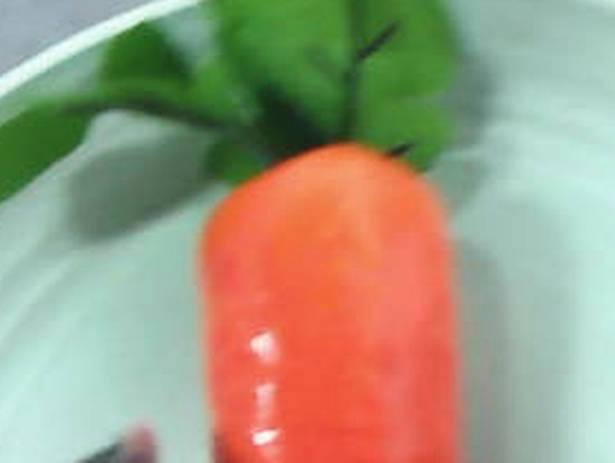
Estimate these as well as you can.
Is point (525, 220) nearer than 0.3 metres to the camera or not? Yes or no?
yes
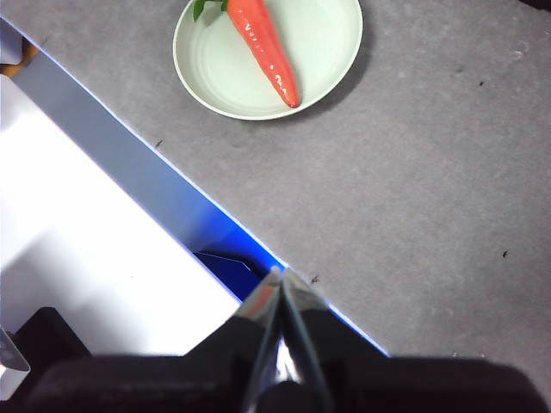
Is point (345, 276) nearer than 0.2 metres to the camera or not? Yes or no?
no
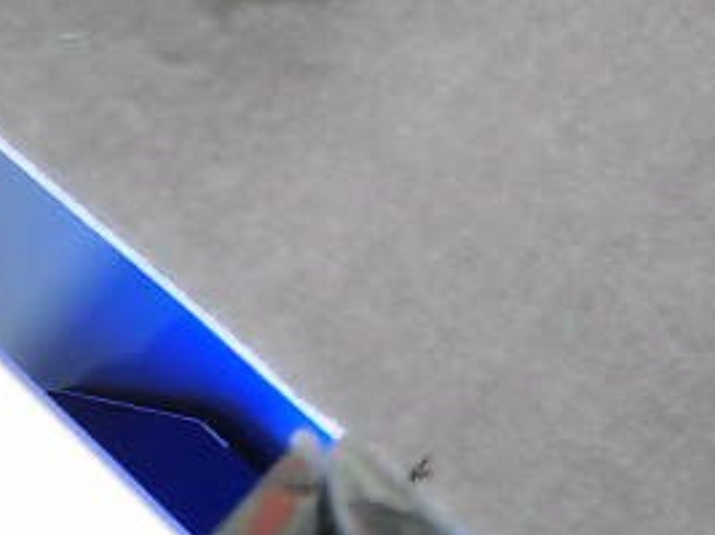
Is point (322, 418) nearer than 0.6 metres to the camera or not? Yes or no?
yes
